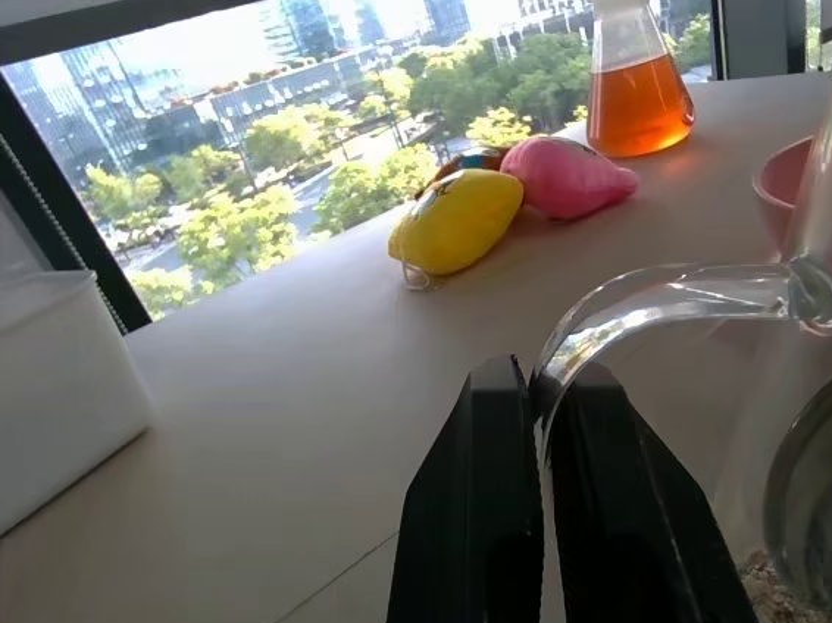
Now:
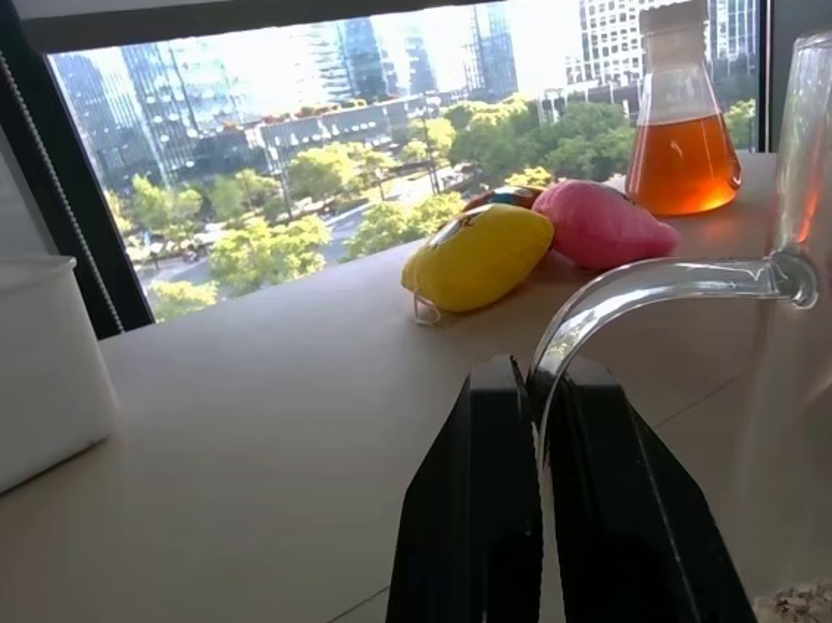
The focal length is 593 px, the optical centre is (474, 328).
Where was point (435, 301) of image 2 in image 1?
[423, 267]
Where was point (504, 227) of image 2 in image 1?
[478, 191]
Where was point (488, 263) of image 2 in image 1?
[467, 227]
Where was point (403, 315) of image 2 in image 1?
[394, 283]
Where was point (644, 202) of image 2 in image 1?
[604, 147]
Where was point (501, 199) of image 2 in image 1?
[471, 162]
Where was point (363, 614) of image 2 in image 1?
hidden
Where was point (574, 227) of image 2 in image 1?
[541, 183]
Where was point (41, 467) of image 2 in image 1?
[94, 464]
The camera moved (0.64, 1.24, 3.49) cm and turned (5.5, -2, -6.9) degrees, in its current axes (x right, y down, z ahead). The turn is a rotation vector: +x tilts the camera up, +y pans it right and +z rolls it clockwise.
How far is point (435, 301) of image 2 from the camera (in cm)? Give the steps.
Match in image 1: (423, 267)
Lens distortion: small
Without the rotation = (423, 267) rotated by (-5.5, 2, 6.9) degrees = (448, 320)
Shift in y = 320 - 301 = 19 px
Pixels from centre = 320 - 328 = -8 px
Depth = (focal length × move down - pixels from centre × move ahead) / shift = (593 × 1.24 - (-8) × 3.49) / 19 = (735.32 - (-27.92)) / 19 = 763.24 / 19 = 40.2 cm
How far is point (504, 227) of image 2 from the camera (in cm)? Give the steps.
Match in image 1: (478, 191)
Lens distortion: small
Without the rotation = (478, 191) rotated by (-5.5, 2, 6.9) degrees = (511, 252)
Shift in y = 252 - 227 = 25 px
Pixels from centre = 252 - 328 = -76 px
Depth = (focal length × move down - pixels from centre × move ahead) / shift = (593 × 1.24 - (-76) × 3.49) / 25 = (735.32 - (-265.24)) / 25 = 1000.56 / 25 = 40.0 cm
